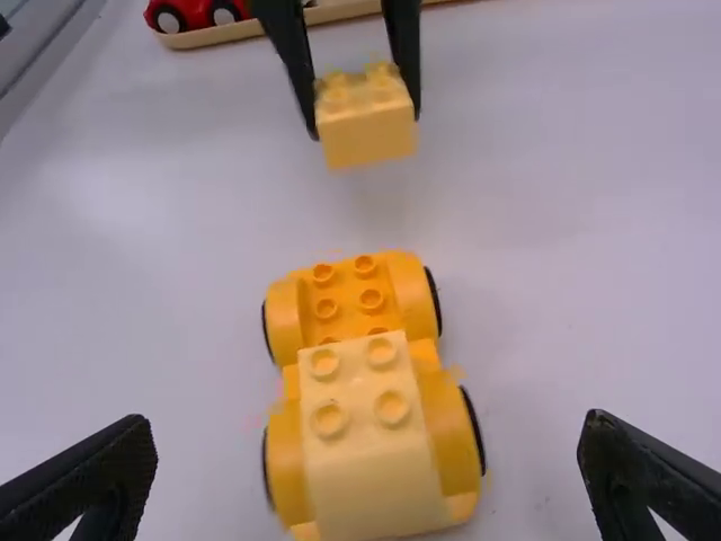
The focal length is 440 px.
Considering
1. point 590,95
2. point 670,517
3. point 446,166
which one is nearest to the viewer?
point 670,517

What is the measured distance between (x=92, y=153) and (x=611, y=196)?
0.31 meters

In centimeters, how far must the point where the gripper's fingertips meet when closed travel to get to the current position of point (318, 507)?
2.8

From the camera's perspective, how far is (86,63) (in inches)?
15.13

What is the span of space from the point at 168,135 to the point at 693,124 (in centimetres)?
30.5

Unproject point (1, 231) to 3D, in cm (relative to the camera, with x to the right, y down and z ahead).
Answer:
(-20.7, -2.5, 25.1)

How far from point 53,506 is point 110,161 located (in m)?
0.27

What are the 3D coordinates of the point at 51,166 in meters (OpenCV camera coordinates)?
(-0.204, -0.072, 0.287)

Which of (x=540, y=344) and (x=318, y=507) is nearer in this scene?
(x=318, y=507)

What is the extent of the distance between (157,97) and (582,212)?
0.30 m

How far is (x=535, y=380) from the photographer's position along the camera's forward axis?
15.3cm

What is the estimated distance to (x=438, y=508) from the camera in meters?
0.11

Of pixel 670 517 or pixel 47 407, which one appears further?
pixel 47 407

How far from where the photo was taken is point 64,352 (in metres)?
0.19

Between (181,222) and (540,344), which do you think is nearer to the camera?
(540,344)

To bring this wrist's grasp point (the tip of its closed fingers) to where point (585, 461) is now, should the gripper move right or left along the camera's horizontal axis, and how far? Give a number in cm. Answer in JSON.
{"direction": "right", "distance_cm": 4.6}

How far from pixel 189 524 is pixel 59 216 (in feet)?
0.65

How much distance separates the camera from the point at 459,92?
0.27 metres

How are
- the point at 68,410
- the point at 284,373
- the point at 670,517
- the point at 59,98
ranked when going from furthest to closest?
the point at 59,98, the point at 68,410, the point at 284,373, the point at 670,517

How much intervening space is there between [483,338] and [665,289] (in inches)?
2.87

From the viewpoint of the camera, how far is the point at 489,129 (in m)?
0.24

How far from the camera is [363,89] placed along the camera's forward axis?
0.15 m

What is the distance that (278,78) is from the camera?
0.32 meters

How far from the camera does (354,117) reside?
144 millimetres

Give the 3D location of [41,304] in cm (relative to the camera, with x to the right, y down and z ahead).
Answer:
(-15.4, 1.4, 21.0)

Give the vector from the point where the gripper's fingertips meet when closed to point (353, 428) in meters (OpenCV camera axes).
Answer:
(-0.003, 0.004, 0.018)

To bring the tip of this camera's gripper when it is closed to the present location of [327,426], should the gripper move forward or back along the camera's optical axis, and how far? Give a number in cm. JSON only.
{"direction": "forward", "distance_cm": 1.8}
